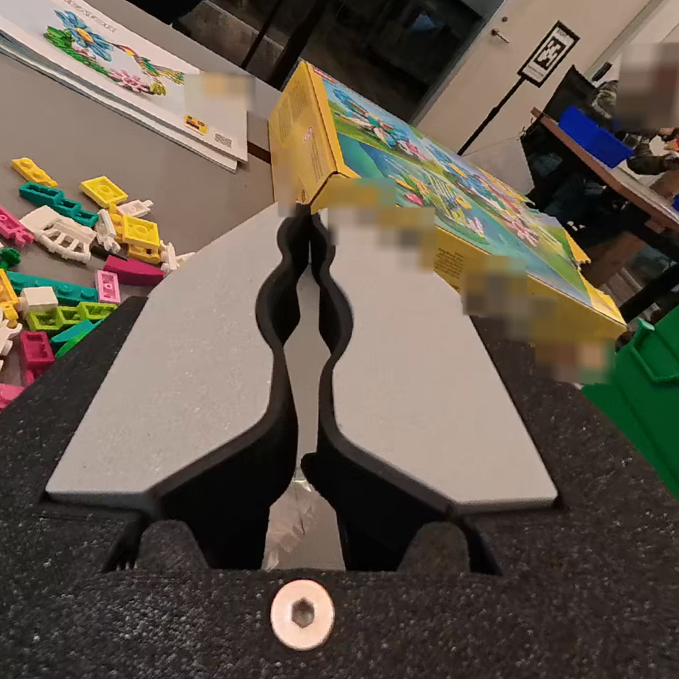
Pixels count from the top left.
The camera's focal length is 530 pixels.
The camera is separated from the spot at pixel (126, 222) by 23 centimeters.
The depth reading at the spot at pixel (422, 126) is 398 centimeters.
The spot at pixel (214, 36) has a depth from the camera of 277 centimeters.
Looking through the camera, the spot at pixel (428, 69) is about 372 centimeters away.
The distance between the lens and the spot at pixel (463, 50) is 356 centimeters.
